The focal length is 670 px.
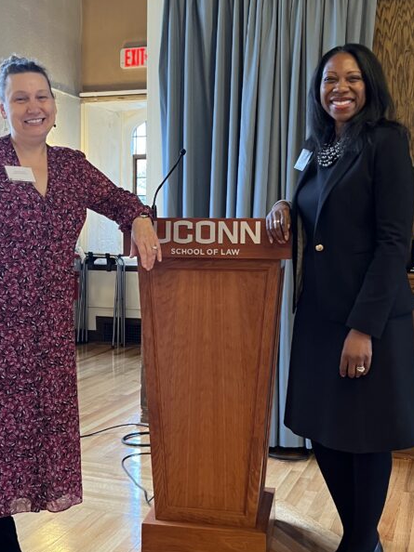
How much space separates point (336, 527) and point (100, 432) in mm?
1531

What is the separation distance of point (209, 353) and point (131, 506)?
867mm

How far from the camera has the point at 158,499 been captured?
7.10ft

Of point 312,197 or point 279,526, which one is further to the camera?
point 279,526

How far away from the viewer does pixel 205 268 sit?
2048 mm

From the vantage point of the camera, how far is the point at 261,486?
2.17 metres

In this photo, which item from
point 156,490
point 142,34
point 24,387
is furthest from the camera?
point 142,34

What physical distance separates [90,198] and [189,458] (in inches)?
33.9

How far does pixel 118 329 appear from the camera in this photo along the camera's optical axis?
632 cm

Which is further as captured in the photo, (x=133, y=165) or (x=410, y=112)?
(x=133, y=165)

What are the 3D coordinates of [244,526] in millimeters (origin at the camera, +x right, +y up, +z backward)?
(114, -775, -2105)

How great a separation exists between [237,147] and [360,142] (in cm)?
154

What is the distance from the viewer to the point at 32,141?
72.5 inches

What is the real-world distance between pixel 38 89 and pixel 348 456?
4.50 feet

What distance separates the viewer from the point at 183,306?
2.08 meters

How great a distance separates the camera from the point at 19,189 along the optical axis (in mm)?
1799

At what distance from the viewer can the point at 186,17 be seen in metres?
3.39

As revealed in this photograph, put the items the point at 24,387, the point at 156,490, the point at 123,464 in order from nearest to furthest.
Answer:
1. the point at 24,387
2. the point at 156,490
3. the point at 123,464

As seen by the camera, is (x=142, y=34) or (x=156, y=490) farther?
(x=142, y=34)

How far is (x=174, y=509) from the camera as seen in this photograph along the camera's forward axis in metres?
2.15

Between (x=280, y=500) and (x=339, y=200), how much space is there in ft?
4.51

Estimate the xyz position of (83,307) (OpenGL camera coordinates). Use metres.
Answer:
(-1.18, -0.30, -6.40)

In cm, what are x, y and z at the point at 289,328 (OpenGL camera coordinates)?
(40, -25, -326)
